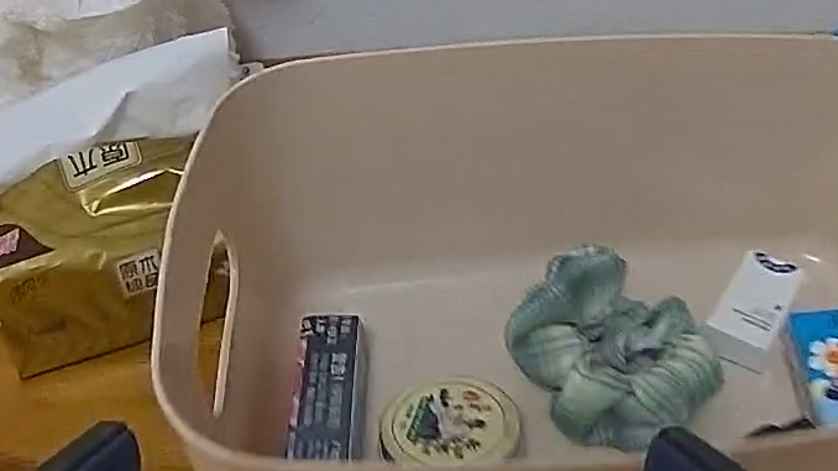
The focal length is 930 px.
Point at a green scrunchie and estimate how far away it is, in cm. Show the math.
Location: (612, 345)
Edge pixels: (526, 295), (694, 422)
Span in the image = √((694 - 526)² + (422 - 295)²) = 211 px
Real span ≈ 8.6 cm
Distance = focal length × real span / span in the image = 930 × 8.6 / 211 = 37.9 cm
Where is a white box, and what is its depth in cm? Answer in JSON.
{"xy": [757, 308], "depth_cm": 39.4}
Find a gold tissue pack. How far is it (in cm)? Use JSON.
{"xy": [80, 265], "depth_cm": 38.3}
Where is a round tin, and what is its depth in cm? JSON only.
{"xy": [451, 419], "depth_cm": 34.5}
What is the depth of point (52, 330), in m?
0.39
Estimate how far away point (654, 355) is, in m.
0.36
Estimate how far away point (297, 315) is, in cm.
41.7
